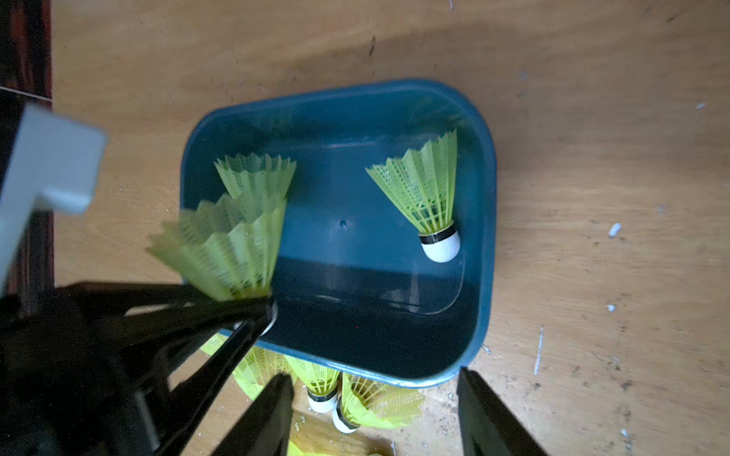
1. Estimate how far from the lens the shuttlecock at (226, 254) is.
Depth: 0.148 m.
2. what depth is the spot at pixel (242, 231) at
Looks like 0.156 m.
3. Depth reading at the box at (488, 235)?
0.144 m.
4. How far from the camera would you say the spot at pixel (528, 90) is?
Approximately 0.190 m.
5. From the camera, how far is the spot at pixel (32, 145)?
It's about 0.090 m away.
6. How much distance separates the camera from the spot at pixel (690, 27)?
The spot at pixel (690, 27) sits about 0.157 m away.
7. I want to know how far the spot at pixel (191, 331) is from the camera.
Maybe 0.121 m.
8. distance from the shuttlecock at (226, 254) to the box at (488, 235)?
roughly 0.132 m
